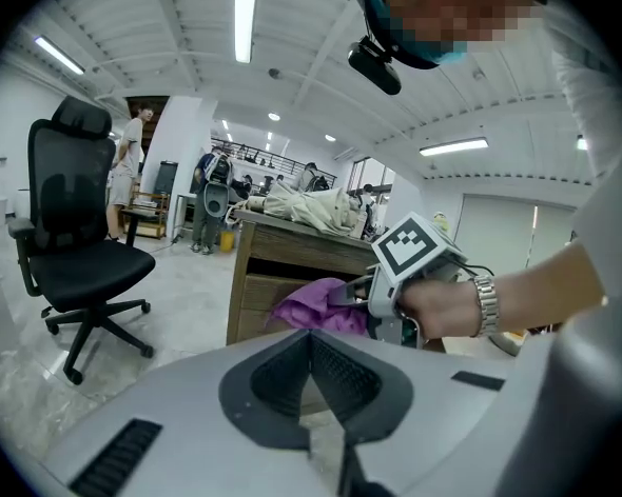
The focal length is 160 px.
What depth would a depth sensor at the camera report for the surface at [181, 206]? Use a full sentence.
The surface at [181, 206] appears at a camera distance of 205.9 centimetres.

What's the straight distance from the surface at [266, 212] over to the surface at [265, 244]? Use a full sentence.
The straight-line distance between the surface at [266, 212] and the surface at [265, 244] is 13.1 centimetres.

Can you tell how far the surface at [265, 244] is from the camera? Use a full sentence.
The surface at [265, 244] appears at a camera distance of 23.4 centimetres.

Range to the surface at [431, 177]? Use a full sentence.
The image puts the surface at [431, 177] at a depth of 348.9 centimetres.

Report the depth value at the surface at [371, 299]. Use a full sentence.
The estimated depth of the surface at [371, 299] from the camera is 16.9 centimetres.

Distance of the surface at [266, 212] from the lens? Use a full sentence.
From where the picture was taken, the surface at [266, 212] is about 33.7 centimetres away.

